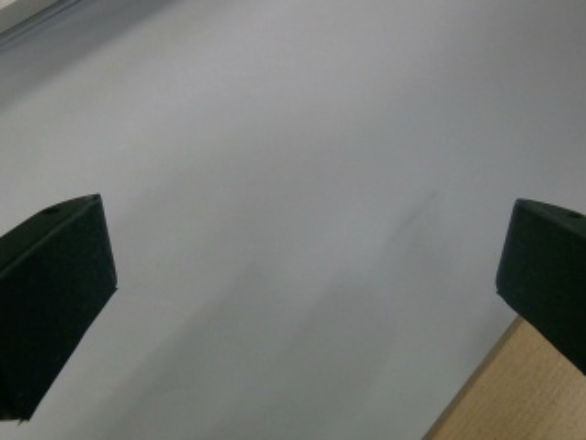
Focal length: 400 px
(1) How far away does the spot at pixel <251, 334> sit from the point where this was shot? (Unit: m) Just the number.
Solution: 0.127
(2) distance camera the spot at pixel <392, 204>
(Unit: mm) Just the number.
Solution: 149
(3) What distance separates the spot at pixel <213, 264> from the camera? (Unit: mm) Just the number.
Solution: 138
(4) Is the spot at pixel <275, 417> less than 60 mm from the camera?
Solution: nope
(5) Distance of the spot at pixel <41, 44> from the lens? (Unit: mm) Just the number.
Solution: 194
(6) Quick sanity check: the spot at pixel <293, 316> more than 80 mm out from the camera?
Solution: yep
